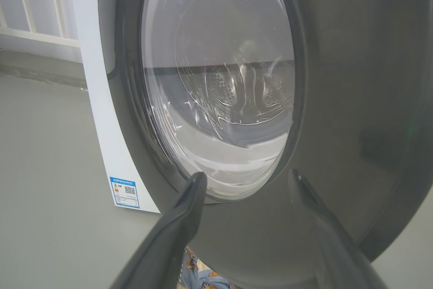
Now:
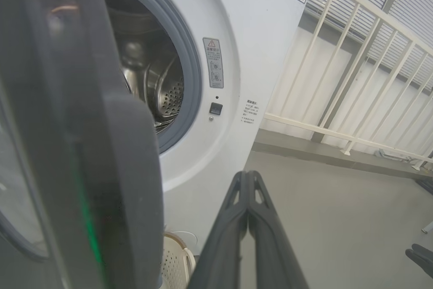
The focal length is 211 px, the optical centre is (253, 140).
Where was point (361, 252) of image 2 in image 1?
out of view
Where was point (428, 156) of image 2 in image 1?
out of view
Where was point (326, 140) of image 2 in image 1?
hidden
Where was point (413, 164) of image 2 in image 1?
out of view
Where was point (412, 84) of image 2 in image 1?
out of view
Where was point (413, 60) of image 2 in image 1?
out of view
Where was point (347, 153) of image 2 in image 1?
out of view
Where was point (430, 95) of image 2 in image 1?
out of view
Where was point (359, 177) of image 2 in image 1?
out of view
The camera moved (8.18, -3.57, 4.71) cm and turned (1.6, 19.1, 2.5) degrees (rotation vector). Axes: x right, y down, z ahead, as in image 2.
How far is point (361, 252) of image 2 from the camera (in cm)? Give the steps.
In image 1: out of view, so can't triangulate
Estimated depth: about 85.1 cm
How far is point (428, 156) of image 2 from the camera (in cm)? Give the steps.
In image 1: out of view, so can't triangulate
Estimated depth: about 188.9 cm
